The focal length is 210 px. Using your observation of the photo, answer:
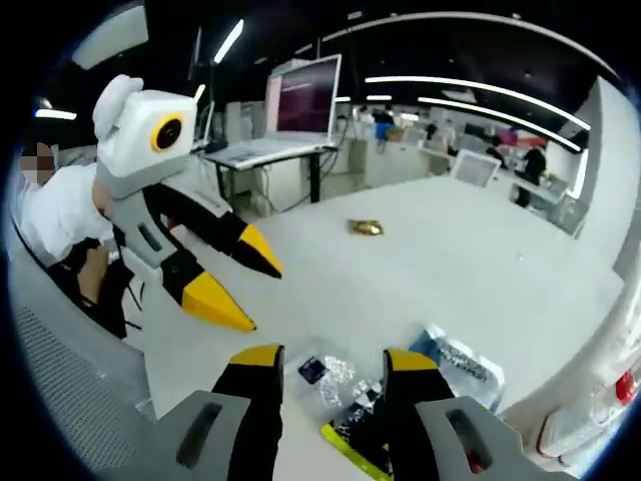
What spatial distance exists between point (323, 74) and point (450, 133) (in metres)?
3.578

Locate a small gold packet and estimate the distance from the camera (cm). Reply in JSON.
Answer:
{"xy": [366, 227], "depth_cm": 38.3}

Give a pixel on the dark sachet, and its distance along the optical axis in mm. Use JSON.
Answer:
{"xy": [347, 432], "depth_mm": 118}

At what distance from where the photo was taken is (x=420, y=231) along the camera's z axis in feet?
1.278

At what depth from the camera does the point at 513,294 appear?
238 mm

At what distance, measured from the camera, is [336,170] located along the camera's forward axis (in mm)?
3368

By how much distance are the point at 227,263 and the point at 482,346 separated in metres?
0.357

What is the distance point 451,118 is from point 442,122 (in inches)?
7.70

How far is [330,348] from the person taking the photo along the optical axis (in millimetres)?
188

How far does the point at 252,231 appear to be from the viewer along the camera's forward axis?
0.165m

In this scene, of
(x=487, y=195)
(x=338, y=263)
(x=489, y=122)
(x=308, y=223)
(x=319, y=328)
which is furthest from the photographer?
(x=489, y=122)

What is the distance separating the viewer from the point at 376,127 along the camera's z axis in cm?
245.5

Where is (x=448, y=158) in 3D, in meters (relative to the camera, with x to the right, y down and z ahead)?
(1.240, -0.990, 1.915)

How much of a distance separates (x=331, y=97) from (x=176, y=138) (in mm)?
440

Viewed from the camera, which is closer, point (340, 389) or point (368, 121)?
point (340, 389)

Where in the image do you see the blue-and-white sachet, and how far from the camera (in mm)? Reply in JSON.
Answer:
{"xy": [458, 361], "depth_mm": 164}

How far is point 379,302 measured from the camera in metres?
0.240

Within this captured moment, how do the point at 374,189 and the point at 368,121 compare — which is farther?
the point at 368,121

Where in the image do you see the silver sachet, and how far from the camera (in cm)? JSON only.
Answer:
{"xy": [336, 373], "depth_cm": 16.5}

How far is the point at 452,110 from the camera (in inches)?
105.92

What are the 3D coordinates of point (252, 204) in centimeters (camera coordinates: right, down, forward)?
(-85.2, -47.6, 209.2)
